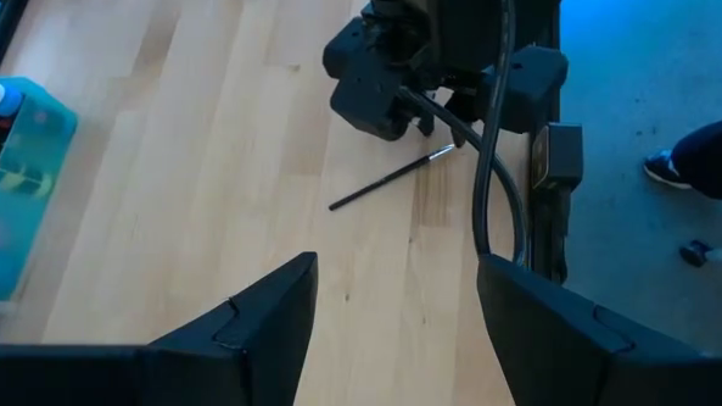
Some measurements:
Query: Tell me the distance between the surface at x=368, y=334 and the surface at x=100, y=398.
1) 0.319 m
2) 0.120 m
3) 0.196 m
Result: 1
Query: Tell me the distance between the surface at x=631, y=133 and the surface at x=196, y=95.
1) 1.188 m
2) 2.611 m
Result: 1
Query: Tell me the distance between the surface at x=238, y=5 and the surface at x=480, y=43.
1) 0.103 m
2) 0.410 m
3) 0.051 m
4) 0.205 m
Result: 2
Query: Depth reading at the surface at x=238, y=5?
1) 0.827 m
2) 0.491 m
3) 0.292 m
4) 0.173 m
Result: 2
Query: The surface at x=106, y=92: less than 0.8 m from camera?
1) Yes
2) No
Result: 1
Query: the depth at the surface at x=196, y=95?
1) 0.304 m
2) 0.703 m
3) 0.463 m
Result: 3
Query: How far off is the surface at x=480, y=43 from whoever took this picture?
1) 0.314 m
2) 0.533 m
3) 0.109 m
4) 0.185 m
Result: 4
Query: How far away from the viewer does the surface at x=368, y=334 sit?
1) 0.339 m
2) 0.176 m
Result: 1
